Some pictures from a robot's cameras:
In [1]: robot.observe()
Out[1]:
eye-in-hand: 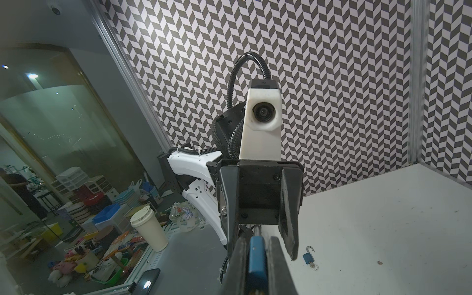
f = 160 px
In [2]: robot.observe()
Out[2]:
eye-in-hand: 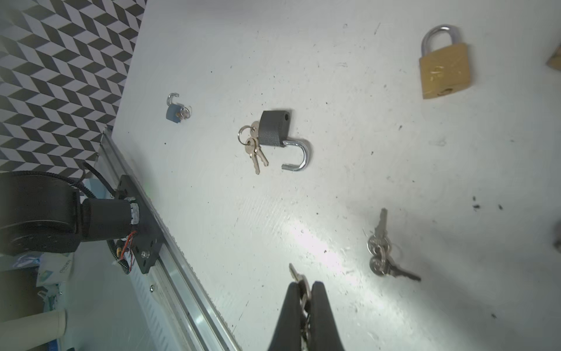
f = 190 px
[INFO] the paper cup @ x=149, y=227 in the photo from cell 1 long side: 19.3 cm
